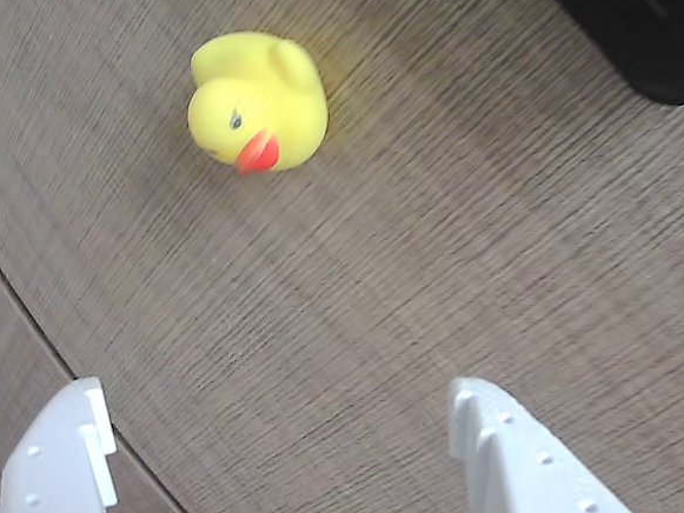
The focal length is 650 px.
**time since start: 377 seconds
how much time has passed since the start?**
377 seconds

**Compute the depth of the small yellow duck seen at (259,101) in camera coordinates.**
13.8 centimeters

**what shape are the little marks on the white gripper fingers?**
small and round, like dots

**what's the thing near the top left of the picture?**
a yellow rubber duck

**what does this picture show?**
a yellow toy duck with a red beak sits on a brown wood-grain surface, with white gripper fingers at the bottom and part of a black object in the top right corner.

